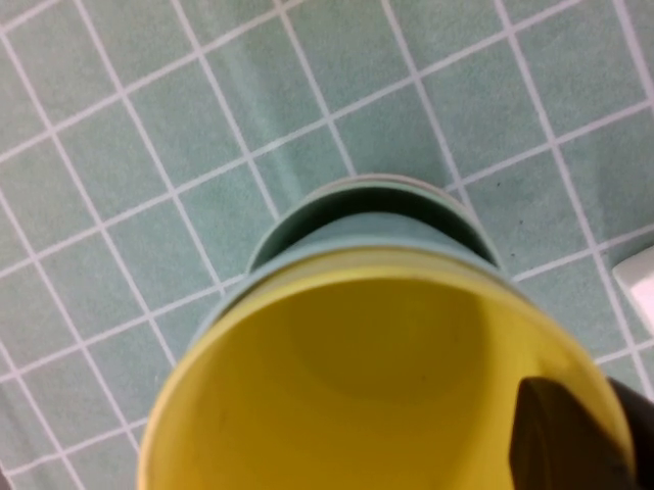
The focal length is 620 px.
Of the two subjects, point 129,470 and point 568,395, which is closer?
point 568,395

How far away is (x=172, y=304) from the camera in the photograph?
0.333m

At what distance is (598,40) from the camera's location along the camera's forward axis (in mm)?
276

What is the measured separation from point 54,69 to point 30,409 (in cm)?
19.1

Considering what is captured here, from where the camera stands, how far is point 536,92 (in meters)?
0.284

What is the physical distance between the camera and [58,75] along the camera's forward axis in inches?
12.35

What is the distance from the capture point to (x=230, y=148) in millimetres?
310

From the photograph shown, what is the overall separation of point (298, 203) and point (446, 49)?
9.8 centimetres

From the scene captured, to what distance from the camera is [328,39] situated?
29.2cm

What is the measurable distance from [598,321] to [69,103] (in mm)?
285

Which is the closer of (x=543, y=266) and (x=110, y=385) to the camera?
(x=543, y=266)

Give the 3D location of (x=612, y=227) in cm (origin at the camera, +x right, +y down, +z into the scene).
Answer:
(13.8, -1.3, 29.3)

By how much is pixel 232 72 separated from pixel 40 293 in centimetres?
16.2

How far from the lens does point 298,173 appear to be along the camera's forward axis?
0.308 meters

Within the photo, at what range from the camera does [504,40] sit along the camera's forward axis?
0.281 m

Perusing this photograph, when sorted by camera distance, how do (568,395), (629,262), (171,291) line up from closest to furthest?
(568,395), (629,262), (171,291)

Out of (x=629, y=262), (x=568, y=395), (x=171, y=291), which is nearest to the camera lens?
(x=568, y=395)

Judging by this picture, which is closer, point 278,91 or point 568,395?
point 568,395

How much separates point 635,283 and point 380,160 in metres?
0.126

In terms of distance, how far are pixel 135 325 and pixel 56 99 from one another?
0.124 metres

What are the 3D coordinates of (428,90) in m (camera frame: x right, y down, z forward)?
(0.051, -0.077, 0.290)

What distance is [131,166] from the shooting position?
0.319 meters

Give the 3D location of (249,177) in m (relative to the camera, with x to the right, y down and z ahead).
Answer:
(-0.035, -0.039, 0.312)
